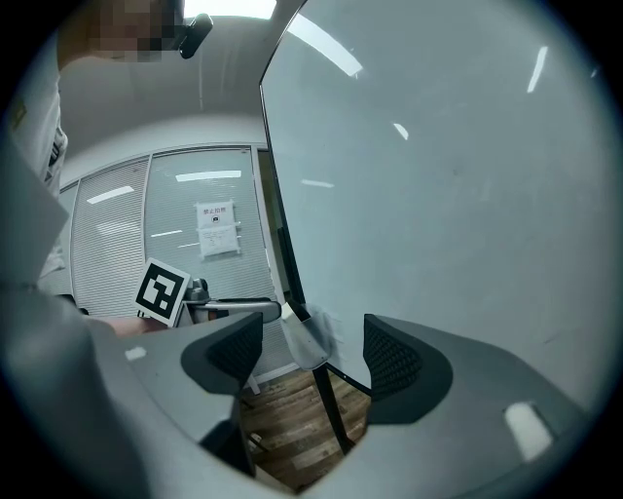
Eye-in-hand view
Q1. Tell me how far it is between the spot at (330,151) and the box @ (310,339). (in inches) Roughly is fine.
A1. 11 in

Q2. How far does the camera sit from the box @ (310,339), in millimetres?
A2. 214 mm

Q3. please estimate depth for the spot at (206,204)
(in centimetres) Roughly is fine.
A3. 110 cm

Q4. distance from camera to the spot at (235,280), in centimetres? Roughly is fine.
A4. 115 cm

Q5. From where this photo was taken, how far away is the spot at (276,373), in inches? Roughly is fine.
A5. 45 in

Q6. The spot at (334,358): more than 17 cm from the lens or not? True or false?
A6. true

